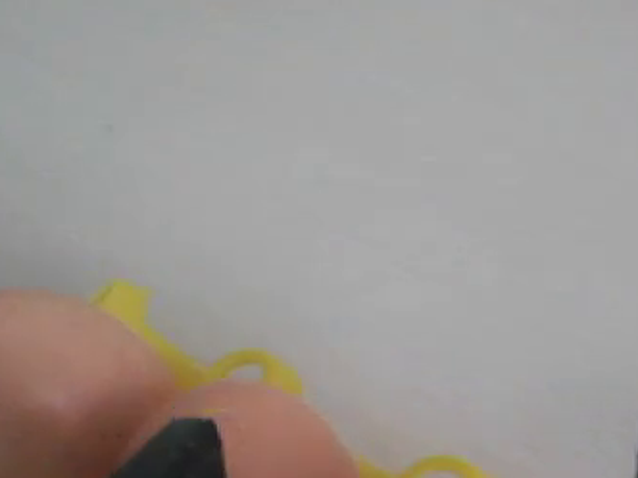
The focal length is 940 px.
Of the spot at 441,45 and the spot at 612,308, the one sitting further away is the spot at 441,45.
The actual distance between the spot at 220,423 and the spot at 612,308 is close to 11.7 centimeters.
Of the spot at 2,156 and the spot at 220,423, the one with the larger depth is the spot at 2,156.
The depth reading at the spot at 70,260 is 28.8 centimeters.
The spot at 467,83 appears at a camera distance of 30.1 centimeters.
